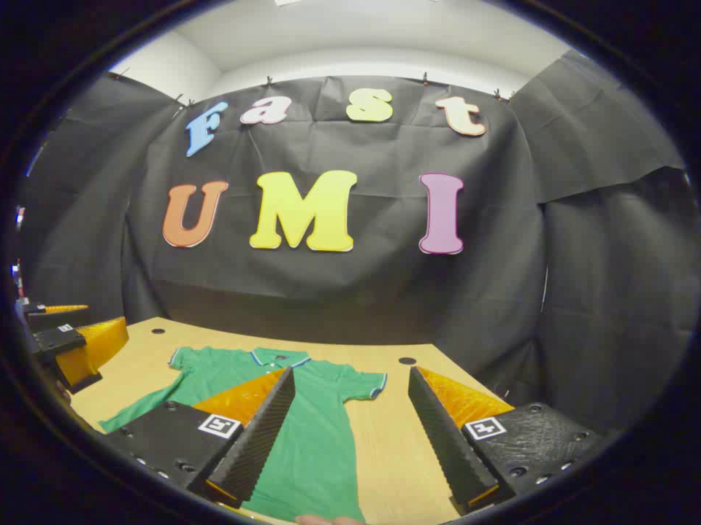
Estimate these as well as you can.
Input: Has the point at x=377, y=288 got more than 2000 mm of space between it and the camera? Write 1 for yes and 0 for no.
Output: 0
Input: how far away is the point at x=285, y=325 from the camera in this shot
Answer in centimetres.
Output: The point at x=285, y=325 sits 75.2 cm from the camera.
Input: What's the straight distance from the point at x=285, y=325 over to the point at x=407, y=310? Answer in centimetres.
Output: The 3D distance between the point at x=285, y=325 and the point at x=407, y=310 comes to 42.2 cm.
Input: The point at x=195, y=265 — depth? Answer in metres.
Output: The estimated depth of the point at x=195, y=265 from the camera is 0.727 m.
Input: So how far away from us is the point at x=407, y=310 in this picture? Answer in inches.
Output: The point at x=407, y=310 lies at roughly 29.7 in from the camera.
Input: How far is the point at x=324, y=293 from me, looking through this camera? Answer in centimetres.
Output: The estimated depth of the point at x=324, y=293 from the camera is 73.7 cm.
